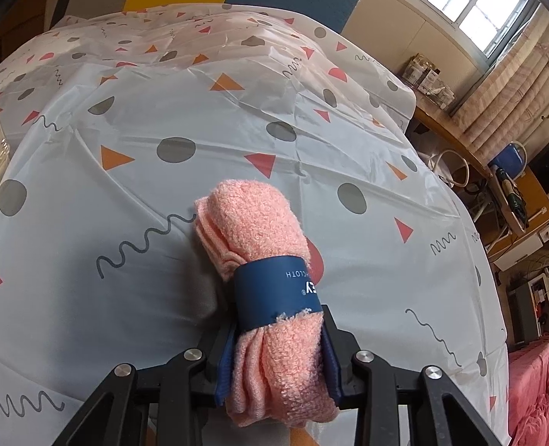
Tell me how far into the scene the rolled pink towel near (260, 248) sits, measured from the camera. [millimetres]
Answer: About 104 millimetres from the camera.
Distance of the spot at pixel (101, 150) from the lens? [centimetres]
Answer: Close to 14.5 centimetres.
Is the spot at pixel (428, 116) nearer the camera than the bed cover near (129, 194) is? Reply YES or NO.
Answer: NO
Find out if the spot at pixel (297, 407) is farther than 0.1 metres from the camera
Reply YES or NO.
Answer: NO
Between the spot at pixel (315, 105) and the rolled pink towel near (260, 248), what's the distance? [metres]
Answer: My estimate is 0.244 metres.
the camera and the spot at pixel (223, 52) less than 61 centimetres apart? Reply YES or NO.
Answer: YES
